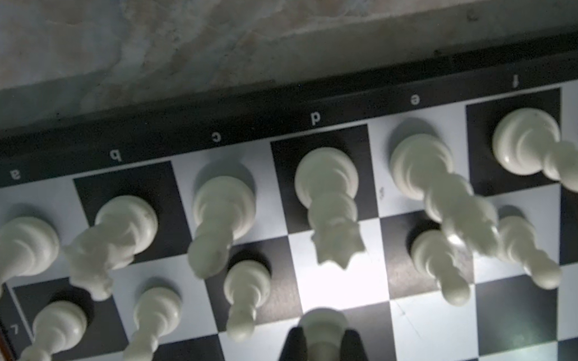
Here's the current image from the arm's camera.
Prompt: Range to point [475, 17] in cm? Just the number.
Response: 12.0

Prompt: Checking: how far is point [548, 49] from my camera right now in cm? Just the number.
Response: 10.8

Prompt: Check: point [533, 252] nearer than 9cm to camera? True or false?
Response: False.

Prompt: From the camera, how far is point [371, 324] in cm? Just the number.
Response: 14.6

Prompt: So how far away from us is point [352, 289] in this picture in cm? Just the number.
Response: 14.0

